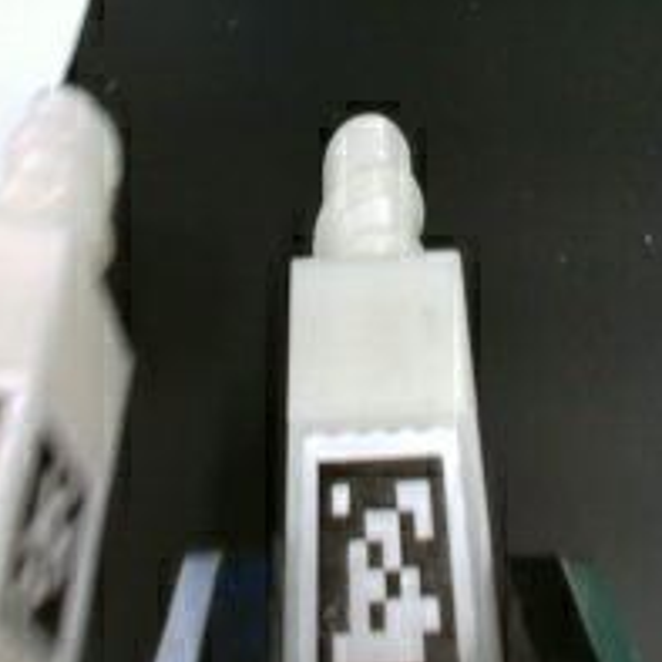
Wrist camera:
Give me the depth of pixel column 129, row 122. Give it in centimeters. 15.2 centimeters
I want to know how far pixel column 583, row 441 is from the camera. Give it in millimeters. 120 millimeters
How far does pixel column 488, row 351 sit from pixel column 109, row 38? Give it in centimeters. 12.2 centimeters
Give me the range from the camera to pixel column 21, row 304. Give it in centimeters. 9.6 centimeters
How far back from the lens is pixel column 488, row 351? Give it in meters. 0.127 meters
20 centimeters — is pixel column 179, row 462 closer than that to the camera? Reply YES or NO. YES
